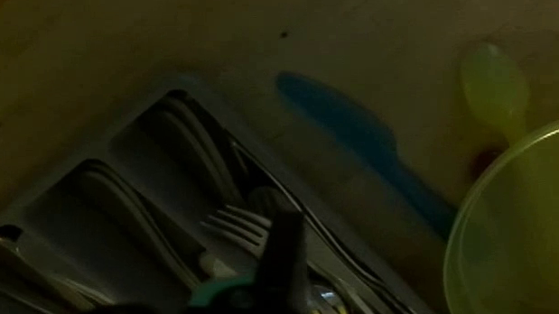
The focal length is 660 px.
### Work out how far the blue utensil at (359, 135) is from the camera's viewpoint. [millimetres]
365 millimetres or so.

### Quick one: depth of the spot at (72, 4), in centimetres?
34.0 centimetres from the camera.

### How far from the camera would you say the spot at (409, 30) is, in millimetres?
Roughly 332 millimetres.

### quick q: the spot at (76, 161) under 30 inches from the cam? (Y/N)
Y.

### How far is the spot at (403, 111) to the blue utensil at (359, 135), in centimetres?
Close to 2.8 centimetres.

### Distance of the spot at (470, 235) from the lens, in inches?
15.2 inches or so.

